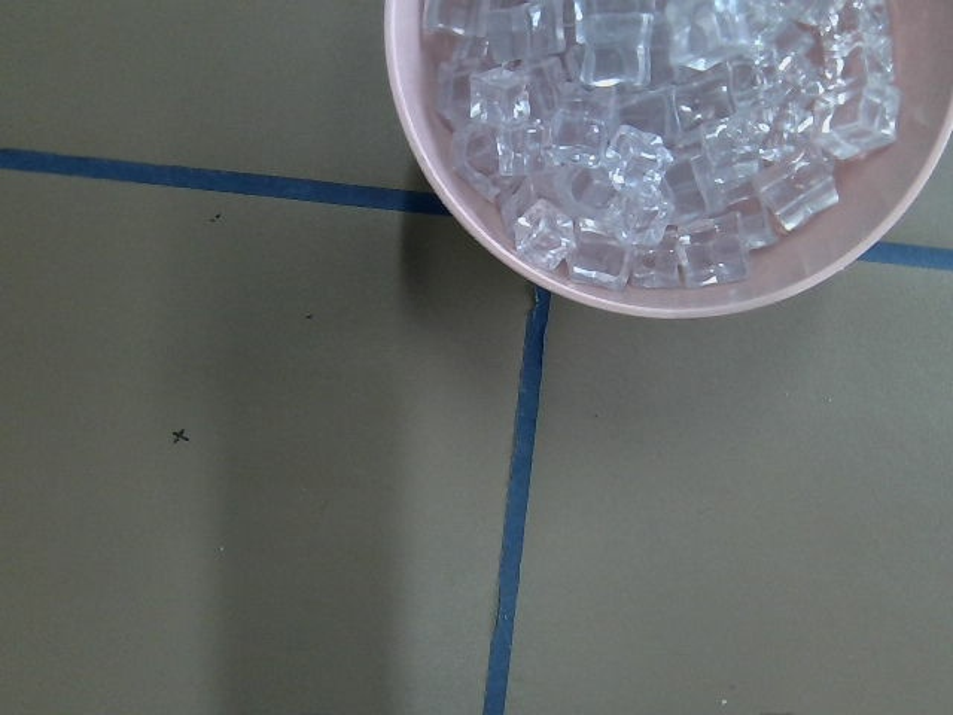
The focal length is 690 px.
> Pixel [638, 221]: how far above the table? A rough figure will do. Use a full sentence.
Pixel [638, 221] is 0.06 m above the table.
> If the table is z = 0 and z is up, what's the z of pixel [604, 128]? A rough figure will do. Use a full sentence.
Measured up from the table, pixel [604, 128] is at 0.06 m.
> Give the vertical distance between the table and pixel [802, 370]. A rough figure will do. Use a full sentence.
Relative to the table, the height of pixel [802, 370] is 0.00 m.
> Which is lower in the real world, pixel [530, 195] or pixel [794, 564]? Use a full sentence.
Of pixel [530, 195] and pixel [794, 564], pixel [794, 564] is lower.
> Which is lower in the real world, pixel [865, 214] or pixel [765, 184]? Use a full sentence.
The one that's lower is pixel [765, 184].
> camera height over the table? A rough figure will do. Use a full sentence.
The camera is 0.34 m above the table.
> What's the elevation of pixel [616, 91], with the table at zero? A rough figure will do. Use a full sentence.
Pixel [616, 91] is 0.06 m above the table.
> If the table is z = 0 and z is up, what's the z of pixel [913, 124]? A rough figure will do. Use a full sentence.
Relative to the table, the height of pixel [913, 124] is 0.08 m.
